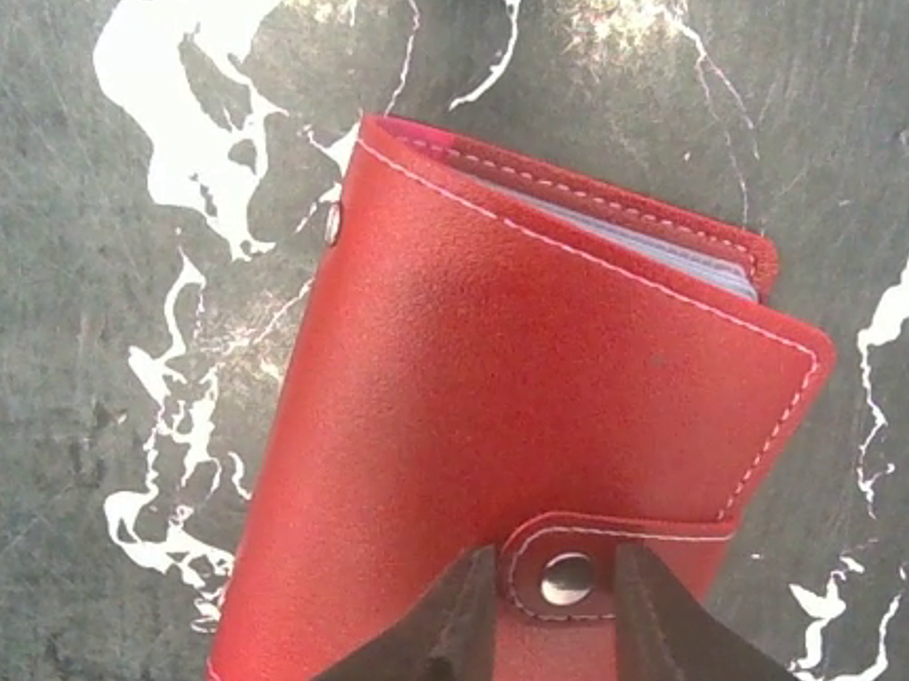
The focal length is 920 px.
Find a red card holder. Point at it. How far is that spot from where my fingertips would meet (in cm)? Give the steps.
Where the fingertips would meet: at (518, 554), depth: about 14.9 cm
Red card holder: at (549, 388), depth: about 13.8 cm
Forward = object depth - fingertip depth = 13.8 - 14.9 = -1.1 cm
Right of the fingertips: about 0.5 cm
Down from the fingertips: about -2.6 cm
Straight-line distance = sqrt(forward^2 + right^2 + down^2) = sqrt((-1.1)^2 + 0.5^2 + (-2.6)^2) = 2.9 cm
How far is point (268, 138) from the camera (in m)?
0.143
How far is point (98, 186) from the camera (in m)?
0.144
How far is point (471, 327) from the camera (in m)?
0.134
